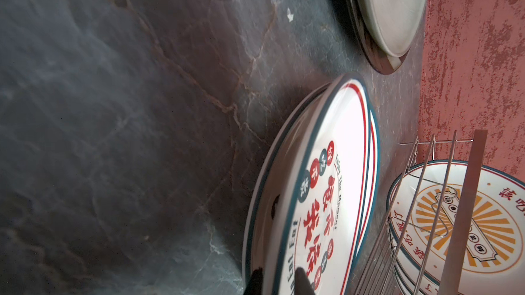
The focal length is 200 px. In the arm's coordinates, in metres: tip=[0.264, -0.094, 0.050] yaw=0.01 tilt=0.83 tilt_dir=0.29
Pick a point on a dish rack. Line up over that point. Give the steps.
Dish rack: pixel (368, 294)
Going straight down, the gripper lands at: (226, 242)
Error right in the image ~ 0.303 m
Error up in the image ~ -0.260 m
Image right, in the arm's axes = (cos(yaw), sin(yaw)) = (cos(0.01), sin(0.01)) = (1.000, 0.010)
Image up, in the arm's axes = (-sin(yaw), cos(yaw)) = (-0.010, 1.000)
Move = error right * image right + error up * image up = 0.303 * (1.000, 0.010) + (-0.260) * (-0.010, 1.000) = (0.306, -0.257) m
Target = tip + move = (0.264, -0.094) + (0.306, -0.257) = (0.570, -0.351) m
Length of the move = sqrt(0.306**2 + (-0.257)**2) = 0.400 m
Already lined up (within 0.02 m)? 0.400 >= 0.02, so no
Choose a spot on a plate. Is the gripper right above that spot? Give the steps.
Plate: pixel (512, 281)
Going straight down, the gripper lands at: (226, 242)
Error right in the image ~ 0.272 m
Error up in the image ~ -0.108 m
Image right, in the arm's axes = (cos(yaw), sin(yaw)) = (cos(0.01), sin(0.01)) = (1.000, 0.010)
Image up, in the arm's axes = (-sin(yaw), cos(yaw)) = (-0.010, 1.000)
Move = error right * image right + error up * image up = 0.272 * (1.000, 0.010) + (-0.108) * (-0.010, 1.000) = (0.273, -0.105) m
Target = tip + move = (0.264, -0.094) + (0.273, -0.105) = (0.537, -0.199) m
Length of the move = sqrt(0.273**2 + (-0.105)**2) = 0.292 m
Lined up (within 0.02 m)? 0.292 >= 0.02, so no
